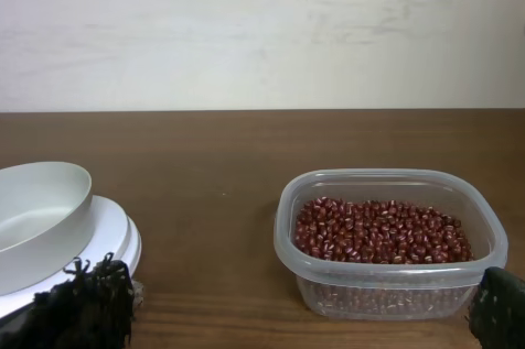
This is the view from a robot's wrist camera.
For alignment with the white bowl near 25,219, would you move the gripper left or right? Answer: Left.
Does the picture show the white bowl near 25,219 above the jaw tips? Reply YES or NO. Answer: YES.
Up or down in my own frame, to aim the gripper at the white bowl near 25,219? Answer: Down.
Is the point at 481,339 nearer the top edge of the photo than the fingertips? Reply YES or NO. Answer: NO.
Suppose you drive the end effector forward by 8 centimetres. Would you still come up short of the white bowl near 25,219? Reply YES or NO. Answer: YES.
